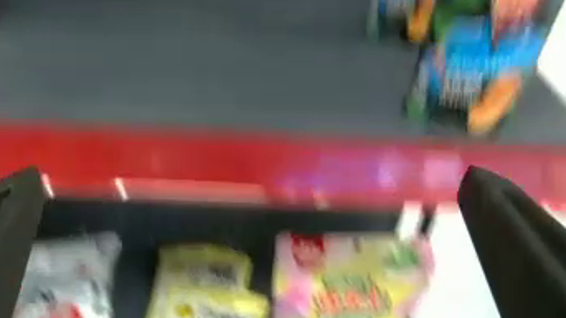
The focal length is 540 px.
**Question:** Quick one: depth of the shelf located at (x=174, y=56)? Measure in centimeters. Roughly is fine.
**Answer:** 42 cm

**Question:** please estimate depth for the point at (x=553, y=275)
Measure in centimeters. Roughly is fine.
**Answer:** 10 cm

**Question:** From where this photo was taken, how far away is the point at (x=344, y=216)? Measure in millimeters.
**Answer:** 806 mm

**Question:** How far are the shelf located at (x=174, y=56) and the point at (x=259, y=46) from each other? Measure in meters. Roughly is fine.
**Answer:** 0.07 m

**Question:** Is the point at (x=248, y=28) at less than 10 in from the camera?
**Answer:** no

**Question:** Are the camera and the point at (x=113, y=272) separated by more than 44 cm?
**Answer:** yes

